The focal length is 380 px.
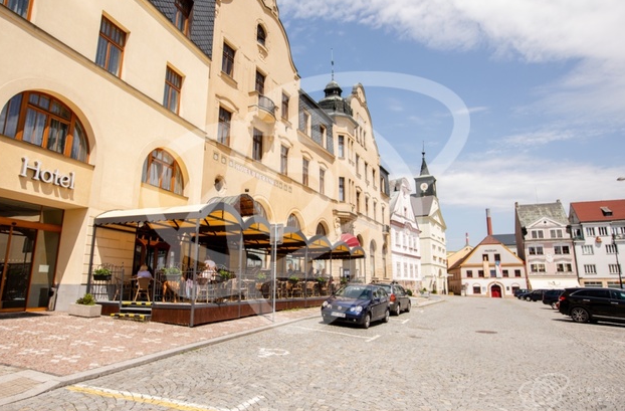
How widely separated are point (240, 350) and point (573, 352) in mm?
8663

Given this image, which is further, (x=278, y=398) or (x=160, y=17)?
(x=160, y=17)

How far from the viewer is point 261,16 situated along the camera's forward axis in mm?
24913

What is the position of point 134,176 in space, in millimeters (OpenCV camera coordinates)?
(-7162, -1172, 15300)

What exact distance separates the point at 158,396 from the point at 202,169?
14.4 m

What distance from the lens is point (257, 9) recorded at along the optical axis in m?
24.5

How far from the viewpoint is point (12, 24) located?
11.2 metres

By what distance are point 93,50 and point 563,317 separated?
87.1 feet

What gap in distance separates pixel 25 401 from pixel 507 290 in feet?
237

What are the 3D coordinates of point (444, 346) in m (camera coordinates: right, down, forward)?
(3.61, 3.85, 10.62)

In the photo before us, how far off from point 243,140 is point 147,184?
287 inches

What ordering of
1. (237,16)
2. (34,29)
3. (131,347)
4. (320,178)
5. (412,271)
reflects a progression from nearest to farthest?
(131,347) < (34,29) < (237,16) < (320,178) < (412,271)

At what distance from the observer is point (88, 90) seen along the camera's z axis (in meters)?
13.6

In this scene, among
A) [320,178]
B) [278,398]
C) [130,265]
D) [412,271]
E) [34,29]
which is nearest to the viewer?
[278,398]

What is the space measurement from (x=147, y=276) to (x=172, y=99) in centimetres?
866

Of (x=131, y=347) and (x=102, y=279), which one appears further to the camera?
(x=102, y=279)

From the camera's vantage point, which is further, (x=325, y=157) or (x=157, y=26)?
(x=325, y=157)

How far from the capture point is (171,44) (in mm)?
17705

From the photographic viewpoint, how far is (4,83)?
10935 mm

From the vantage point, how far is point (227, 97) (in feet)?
69.6

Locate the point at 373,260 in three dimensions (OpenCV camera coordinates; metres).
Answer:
(6.42, 5.84, 40.87)

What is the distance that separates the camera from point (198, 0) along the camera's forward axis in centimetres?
1960

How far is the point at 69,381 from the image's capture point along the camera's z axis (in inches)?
236
